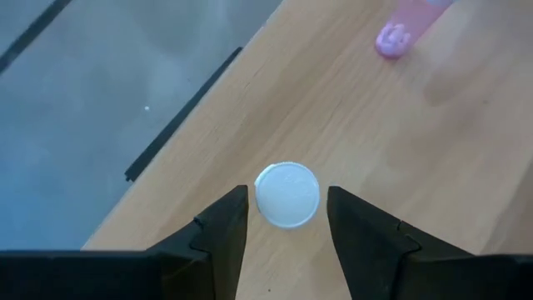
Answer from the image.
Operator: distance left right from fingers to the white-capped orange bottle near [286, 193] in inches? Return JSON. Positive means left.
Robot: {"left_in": 0.1}
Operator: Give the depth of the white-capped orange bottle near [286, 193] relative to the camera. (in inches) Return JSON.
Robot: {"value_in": 4.2}
